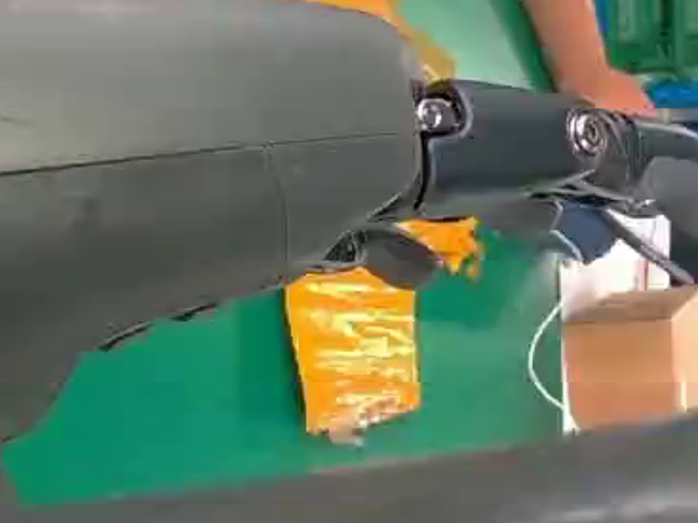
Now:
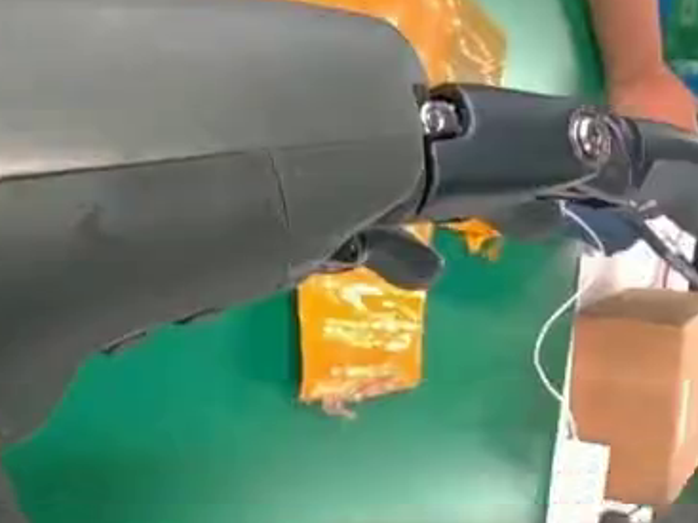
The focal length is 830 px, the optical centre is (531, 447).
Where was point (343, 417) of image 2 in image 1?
[351, 444]
